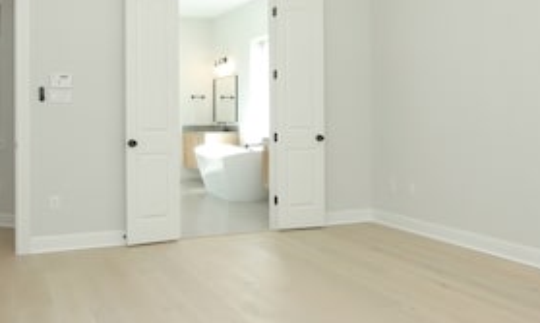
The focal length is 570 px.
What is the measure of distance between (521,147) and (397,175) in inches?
57.4

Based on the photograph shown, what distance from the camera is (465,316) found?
3191 millimetres

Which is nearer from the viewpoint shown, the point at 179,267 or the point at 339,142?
the point at 179,267

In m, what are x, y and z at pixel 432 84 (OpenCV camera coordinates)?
(1.43, -0.70, 5.05)

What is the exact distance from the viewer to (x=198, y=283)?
12.4ft

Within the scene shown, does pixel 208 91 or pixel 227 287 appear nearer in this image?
pixel 227 287

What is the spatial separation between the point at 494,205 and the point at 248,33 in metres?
5.29

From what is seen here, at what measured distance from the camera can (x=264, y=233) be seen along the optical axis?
5.33 metres

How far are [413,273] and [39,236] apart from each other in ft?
9.38

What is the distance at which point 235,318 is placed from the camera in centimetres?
315

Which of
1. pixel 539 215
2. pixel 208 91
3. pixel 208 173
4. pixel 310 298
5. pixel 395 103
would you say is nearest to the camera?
pixel 310 298

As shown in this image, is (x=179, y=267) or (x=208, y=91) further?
(x=208, y=91)

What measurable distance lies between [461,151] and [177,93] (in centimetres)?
246

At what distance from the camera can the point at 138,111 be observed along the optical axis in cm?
478

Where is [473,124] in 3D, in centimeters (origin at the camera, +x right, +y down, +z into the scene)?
(164, -31, 466)

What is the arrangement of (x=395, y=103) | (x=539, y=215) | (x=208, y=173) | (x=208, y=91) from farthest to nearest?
(x=208, y=91) → (x=208, y=173) → (x=395, y=103) → (x=539, y=215)

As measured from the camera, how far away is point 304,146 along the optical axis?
5491mm

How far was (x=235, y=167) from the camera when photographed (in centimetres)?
708

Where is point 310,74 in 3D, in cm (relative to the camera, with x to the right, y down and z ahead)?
(39, -85, 547)

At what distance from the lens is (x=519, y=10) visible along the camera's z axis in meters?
4.18

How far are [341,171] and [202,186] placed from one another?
353 centimetres

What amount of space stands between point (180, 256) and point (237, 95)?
5.10 metres

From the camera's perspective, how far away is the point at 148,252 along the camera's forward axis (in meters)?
4.61
